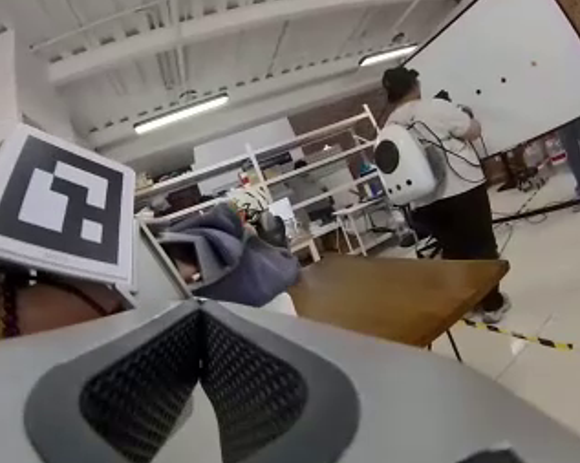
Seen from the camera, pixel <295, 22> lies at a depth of 267 cm.
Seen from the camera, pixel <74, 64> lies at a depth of 154 cm.
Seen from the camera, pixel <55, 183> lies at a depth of 8 cm.
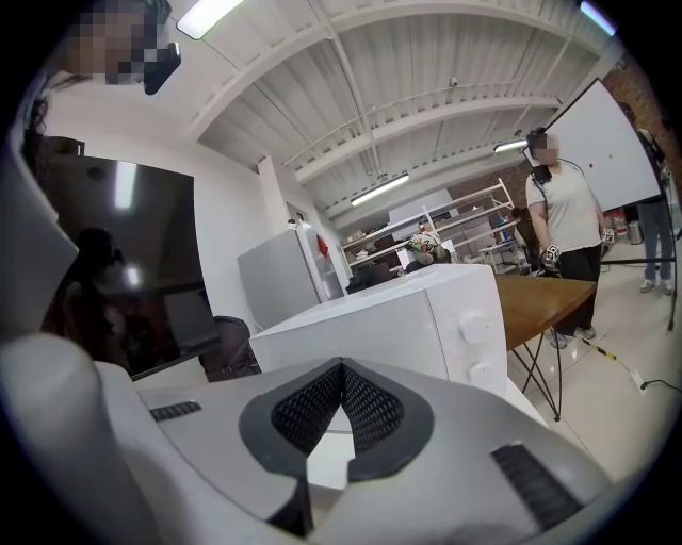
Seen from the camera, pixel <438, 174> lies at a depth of 317 cm.
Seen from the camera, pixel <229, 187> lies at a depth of 120 cm.
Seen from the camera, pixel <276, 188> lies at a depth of 163 cm.
